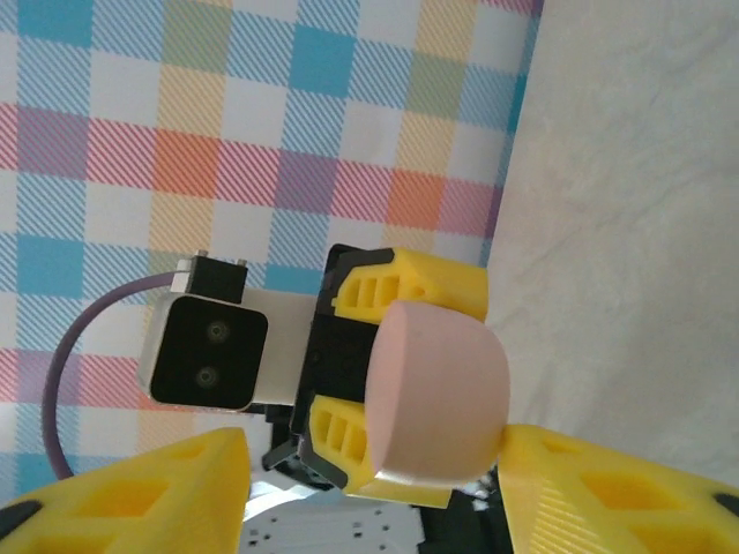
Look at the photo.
Q: Camera-to-pixel [537, 338] range? Use centimetres. Leave out the unit.
A: 56.0
Q: Checking: how far is the case at pixel [445, 387] from my camera right now? Use centimetres. Leave out the unit.
A: 8.9
Q: Depth to pixel [157, 96], please. Use centimetres. Leave out the unit.
A: 62.8
Q: Measure the straight-line distance from pixel [537, 338] to the case at pixel [445, 387]. Use centimetres. Leave out the unit.
A: 51.4
